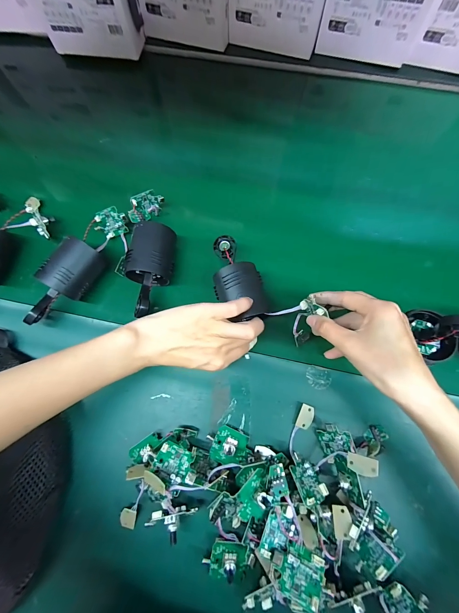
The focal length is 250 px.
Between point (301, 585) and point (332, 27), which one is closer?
point (301, 585)

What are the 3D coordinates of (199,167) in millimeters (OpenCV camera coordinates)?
(-81, -380, 695)

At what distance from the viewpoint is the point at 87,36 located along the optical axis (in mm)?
422

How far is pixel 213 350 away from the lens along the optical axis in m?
0.24

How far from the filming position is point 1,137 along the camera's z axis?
0.74 m

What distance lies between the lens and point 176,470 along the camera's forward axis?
0.790 ft

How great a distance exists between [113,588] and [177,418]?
177 mm

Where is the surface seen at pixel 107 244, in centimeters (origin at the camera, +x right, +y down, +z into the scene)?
(-16.8, -8.5, 34.9)

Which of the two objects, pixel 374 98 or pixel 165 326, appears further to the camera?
pixel 374 98

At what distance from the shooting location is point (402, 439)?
0.28m

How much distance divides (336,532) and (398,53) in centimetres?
67.7

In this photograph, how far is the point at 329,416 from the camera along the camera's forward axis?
292mm

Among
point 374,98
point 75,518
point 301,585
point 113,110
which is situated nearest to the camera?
point 301,585

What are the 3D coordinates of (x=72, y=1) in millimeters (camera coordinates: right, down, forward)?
(-238, -460, 384)

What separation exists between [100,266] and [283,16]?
48.8cm

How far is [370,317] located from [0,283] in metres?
0.45

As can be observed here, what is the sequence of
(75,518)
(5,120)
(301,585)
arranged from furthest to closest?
(5,120) > (75,518) > (301,585)

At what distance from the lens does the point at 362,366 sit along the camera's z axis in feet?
0.72

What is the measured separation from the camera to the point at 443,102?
48.8 centimetres

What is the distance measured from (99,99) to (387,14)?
53.1cm

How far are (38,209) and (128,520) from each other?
16.39 inches

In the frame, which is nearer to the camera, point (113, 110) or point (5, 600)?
point (5, 600)

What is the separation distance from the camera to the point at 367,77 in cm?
46.4
